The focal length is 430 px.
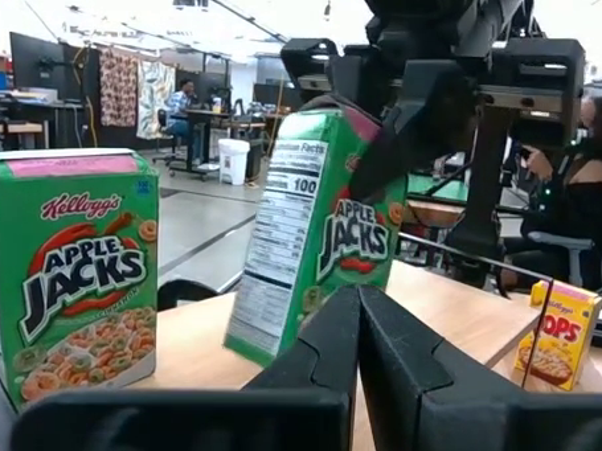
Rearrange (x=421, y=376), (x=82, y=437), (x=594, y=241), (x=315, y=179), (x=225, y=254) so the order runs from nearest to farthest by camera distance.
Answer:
1. (x=82, y=437)
2. (x=421, y=376)
3. (x=315, y=179)
4. (x=594, y=241)
5. (x=225, y=254)

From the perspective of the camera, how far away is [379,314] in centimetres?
8.6

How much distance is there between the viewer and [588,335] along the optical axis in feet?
1.658

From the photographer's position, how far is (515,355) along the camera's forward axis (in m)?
0.597

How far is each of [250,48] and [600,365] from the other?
5.202m

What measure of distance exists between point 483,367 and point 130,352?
0.218m

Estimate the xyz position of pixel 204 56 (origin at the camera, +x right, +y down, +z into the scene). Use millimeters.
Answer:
(-1141, -2015, 5177)

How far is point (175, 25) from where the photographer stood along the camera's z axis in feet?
16.546

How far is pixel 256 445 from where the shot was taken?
0.118 feet

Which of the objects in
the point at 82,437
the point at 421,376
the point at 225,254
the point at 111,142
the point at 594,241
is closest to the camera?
the point at 82,437

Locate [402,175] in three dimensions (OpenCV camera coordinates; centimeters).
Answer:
(5.4, -2.7, 22.5)

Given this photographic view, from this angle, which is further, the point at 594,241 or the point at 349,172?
the point at 594,241

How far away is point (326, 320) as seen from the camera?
0.082 m

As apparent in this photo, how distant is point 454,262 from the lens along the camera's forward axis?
0.665 meters

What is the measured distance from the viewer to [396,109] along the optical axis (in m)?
0.217

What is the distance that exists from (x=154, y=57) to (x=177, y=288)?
17.050ft

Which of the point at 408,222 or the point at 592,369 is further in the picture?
the point at 408,222

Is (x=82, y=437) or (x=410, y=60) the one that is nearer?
(x=82, y=437)

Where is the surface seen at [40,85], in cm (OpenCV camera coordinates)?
(-261.7, -141.2, 443.2)

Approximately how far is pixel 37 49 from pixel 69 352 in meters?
5.151

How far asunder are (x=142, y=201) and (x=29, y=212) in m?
0.051

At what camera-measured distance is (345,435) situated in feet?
0.125

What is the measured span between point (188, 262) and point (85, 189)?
116.18 inches
